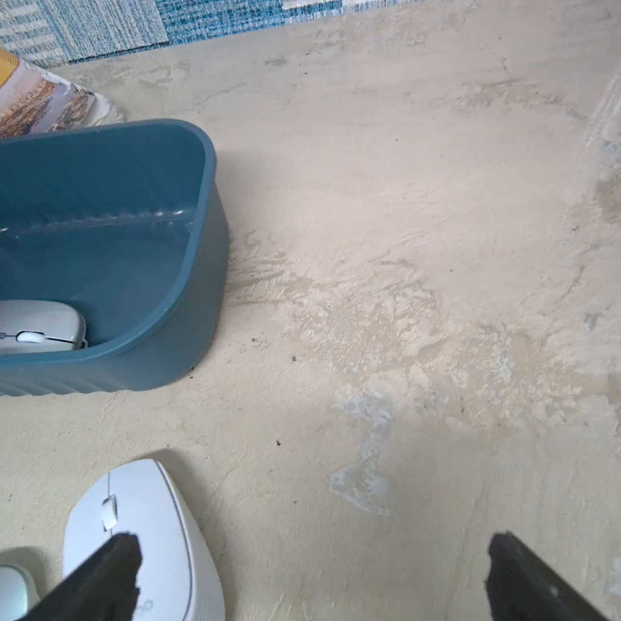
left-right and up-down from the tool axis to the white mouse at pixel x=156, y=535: 7.1 cm to the left, 6.2 cm down.
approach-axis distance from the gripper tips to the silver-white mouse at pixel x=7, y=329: 15.1 cm.
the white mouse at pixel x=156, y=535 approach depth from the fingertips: 5.5 cm.
